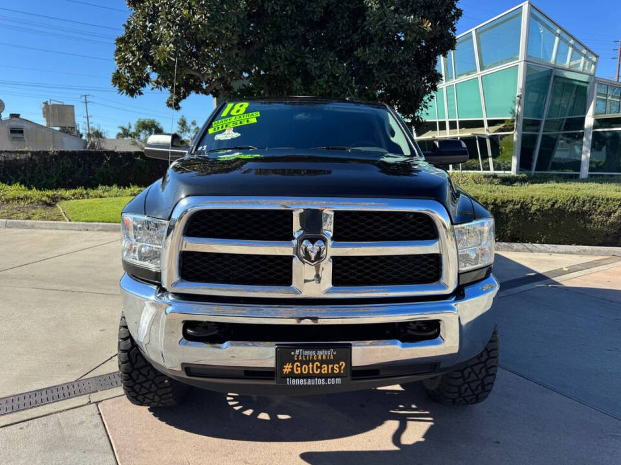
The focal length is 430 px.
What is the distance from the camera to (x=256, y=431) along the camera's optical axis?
2.39 m

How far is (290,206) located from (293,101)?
2028 millimetres

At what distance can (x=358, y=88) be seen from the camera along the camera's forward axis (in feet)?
30.2

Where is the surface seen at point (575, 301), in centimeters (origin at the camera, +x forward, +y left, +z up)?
(465, -283, -74)

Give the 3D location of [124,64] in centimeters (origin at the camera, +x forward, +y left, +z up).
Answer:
(1049, 449, 407)

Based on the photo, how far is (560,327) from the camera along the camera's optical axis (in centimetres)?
392

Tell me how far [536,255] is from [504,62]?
1471 cm

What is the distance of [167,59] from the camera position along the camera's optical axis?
9.24m

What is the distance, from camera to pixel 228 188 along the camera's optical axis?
6.30 ft

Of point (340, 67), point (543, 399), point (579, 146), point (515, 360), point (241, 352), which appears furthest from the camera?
point (579, 146)

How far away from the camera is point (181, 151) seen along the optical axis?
353 centimetres

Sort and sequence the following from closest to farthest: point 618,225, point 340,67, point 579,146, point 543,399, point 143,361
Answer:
point 143,361, point 543,399, point 618,225, point 340,67, point 579,146

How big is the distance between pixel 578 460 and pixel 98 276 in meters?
5.07

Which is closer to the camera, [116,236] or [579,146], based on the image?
[116,236]

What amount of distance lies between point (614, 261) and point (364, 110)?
5357mm

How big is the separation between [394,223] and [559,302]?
3.56 m

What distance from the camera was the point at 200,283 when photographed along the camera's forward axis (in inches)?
75.8

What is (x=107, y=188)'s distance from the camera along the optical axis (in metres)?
13.6

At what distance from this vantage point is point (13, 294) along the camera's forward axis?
14.9ft

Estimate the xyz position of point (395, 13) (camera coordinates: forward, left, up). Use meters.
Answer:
(9.11, -1.78, 4.60)

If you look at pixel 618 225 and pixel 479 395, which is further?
pixel 618 225

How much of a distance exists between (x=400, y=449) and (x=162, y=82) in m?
10.5

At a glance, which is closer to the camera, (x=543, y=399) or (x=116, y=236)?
(x=543, y=399)
